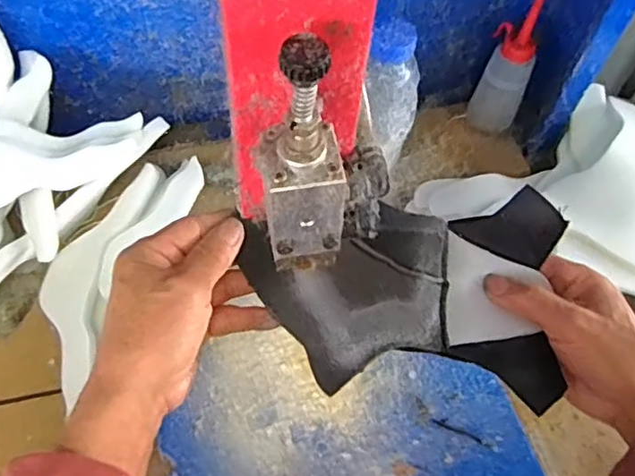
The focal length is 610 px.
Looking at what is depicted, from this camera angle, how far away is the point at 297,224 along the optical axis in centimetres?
29.4

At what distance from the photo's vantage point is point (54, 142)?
1.792 ft

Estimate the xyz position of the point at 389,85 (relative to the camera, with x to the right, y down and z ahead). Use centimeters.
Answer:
(6.3, -13.5, 54.3)

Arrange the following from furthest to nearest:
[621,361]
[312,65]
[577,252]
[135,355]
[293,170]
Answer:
1. [577,252]
2. [621,361]
3. [135,355]
4. [293,170]
5. [312,65]

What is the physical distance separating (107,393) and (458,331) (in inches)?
8.65

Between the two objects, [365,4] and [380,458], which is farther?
[380,458]

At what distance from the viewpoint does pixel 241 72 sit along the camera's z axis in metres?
0.25

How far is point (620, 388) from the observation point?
1.206ft

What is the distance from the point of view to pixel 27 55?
1.848ft

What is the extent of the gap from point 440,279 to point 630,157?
1.038 ft

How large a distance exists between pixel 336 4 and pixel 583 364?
27.0 centimetres

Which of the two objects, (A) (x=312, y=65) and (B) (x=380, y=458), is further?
(B) (x=380, y=458)

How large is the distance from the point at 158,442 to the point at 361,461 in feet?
0.55

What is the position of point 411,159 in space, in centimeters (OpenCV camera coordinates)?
(10.3, -8.6, 67.7)

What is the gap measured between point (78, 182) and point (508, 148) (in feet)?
1.50

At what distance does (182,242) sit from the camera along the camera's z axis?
0.37 metres

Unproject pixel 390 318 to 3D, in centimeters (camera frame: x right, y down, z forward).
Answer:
(4.6, 5.1, 38.7)

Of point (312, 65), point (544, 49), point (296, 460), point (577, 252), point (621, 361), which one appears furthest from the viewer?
point (544, 49)

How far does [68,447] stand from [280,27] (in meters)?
0.22

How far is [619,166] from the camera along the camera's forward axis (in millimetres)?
602

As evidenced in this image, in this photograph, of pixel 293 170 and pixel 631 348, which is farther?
pixel 631 348

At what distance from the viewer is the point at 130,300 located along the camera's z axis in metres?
0.33

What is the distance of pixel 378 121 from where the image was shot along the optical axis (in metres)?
0.56
